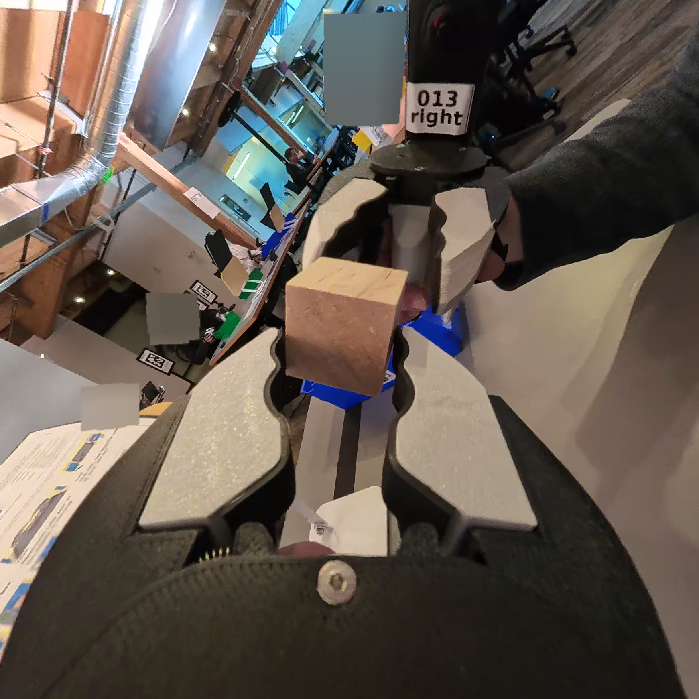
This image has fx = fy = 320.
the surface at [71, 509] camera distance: 354 millimetres.
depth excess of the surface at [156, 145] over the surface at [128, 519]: 3992 millimetres.
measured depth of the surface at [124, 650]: 40 millimetres.
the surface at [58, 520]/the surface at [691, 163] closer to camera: The surface at [691, 163].
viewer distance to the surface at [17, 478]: 416 millimetres.
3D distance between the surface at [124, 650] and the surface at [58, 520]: 453 millimetres.
